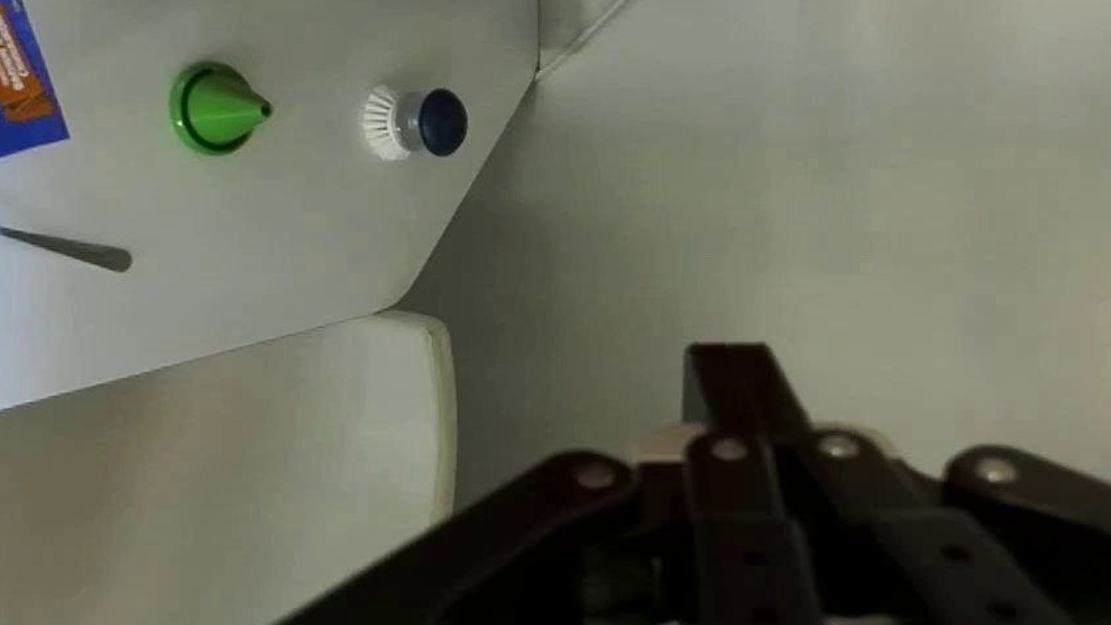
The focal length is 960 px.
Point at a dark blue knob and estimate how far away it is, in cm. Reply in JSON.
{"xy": [445, 124], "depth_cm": 85.2}
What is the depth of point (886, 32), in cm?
84.1
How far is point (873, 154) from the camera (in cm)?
86.8
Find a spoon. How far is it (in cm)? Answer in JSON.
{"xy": [5, 228], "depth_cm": 63.3}
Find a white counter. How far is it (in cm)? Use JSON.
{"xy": [241, 258], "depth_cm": 78.4}
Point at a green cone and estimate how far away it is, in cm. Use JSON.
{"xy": [221, 107], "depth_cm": 71.0}
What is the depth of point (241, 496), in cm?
96.0
